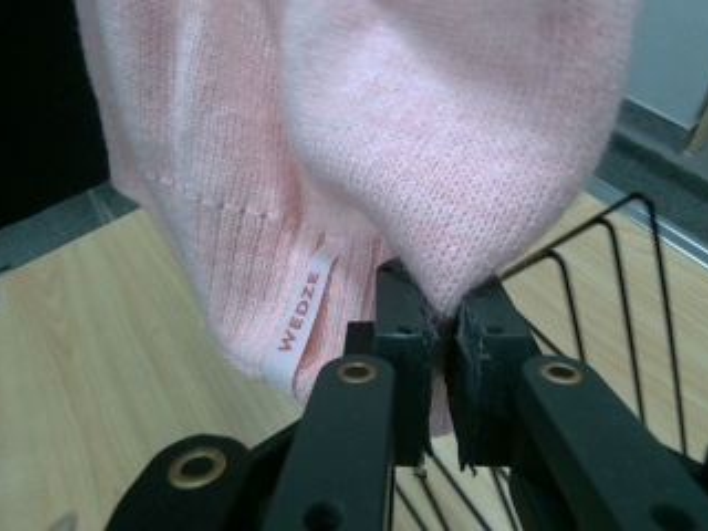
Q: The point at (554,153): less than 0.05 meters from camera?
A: no
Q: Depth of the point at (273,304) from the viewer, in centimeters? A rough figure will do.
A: 14 centimeters
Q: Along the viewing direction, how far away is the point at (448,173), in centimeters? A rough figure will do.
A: 8 centimeters
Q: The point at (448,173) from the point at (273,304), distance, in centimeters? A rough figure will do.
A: 8 centimeters
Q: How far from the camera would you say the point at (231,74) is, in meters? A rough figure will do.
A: 0.11 meters
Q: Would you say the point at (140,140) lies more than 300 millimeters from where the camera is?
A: no
